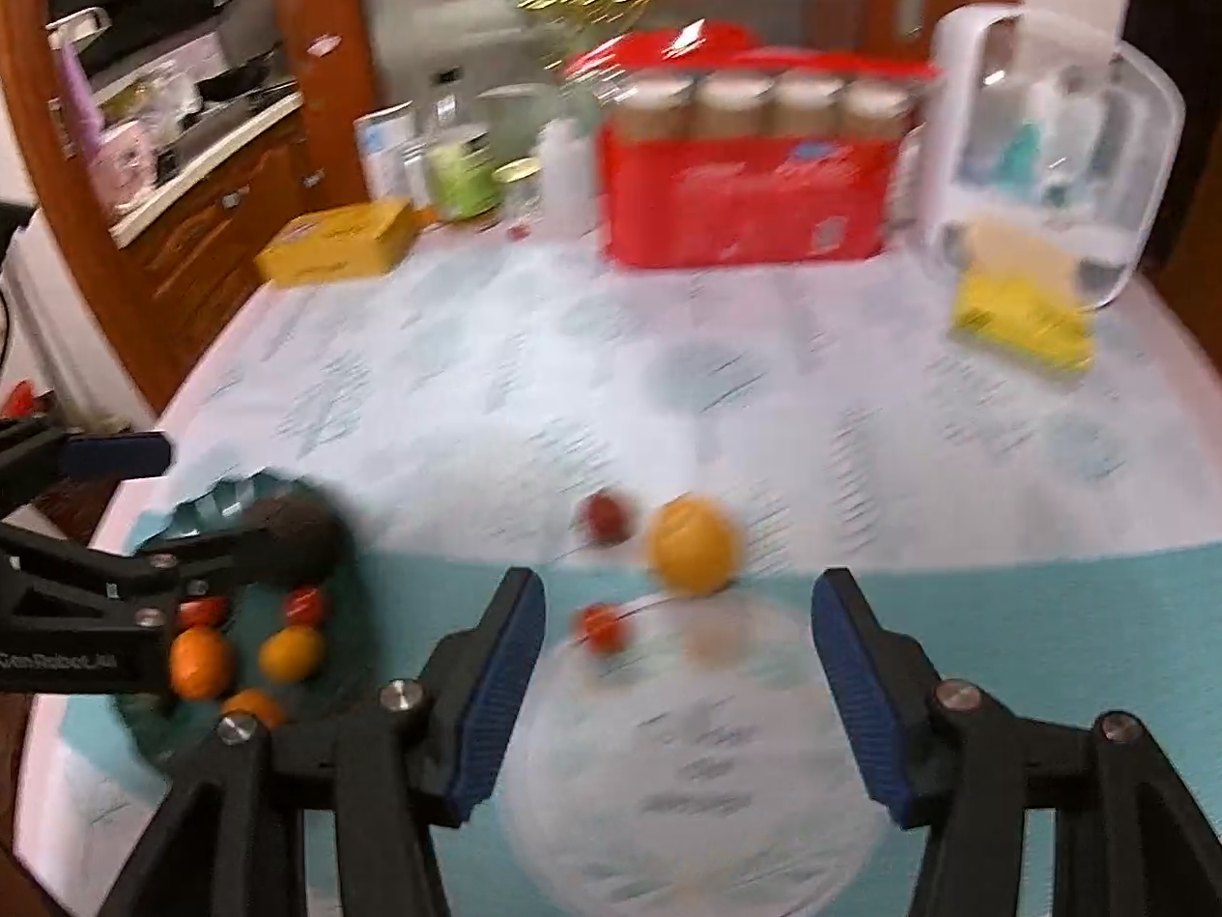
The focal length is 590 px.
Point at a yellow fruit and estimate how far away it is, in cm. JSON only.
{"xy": [694, 543], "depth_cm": 30.8}
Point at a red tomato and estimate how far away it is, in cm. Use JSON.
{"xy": [307, 604], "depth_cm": 29.7}
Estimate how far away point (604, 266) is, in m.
0.576
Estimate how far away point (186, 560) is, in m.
0.110
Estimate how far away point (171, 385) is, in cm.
98.6
